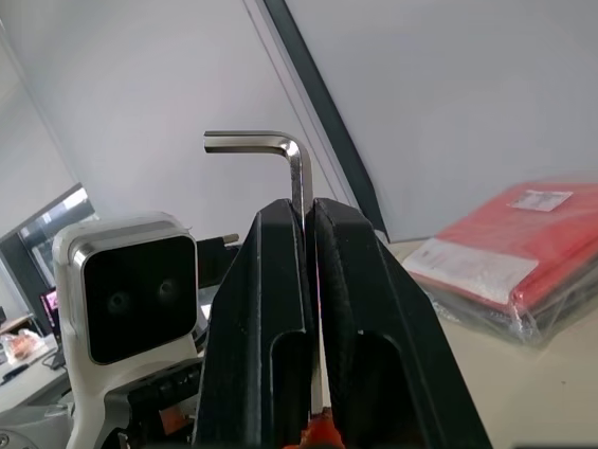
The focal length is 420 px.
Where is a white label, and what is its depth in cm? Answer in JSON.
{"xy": [539, 200], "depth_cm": 46.5}
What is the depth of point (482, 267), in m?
0.403
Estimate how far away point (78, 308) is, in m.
0.137
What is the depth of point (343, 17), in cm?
83.3
